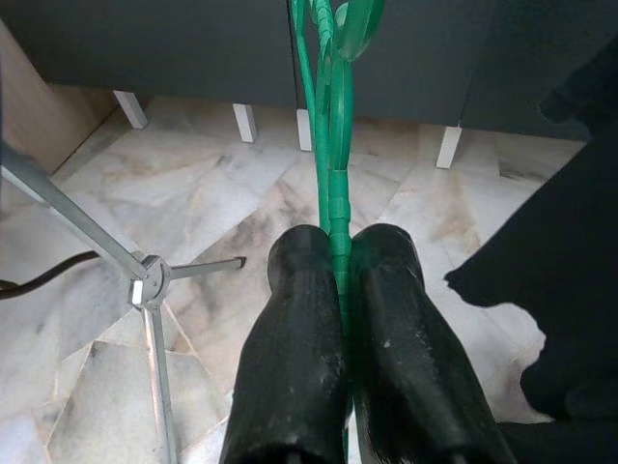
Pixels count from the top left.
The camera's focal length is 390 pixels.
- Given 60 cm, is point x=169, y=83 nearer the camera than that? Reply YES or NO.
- NO
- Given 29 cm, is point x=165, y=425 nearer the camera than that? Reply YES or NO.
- NO
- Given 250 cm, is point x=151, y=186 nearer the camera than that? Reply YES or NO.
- YES
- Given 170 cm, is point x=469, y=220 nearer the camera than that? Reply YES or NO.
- YES
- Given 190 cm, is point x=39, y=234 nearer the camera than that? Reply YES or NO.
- YES
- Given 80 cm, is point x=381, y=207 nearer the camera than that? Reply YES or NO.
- NO
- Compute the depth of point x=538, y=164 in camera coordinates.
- around 100.5 cm
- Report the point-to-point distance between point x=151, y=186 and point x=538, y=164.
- around 104.5 cm
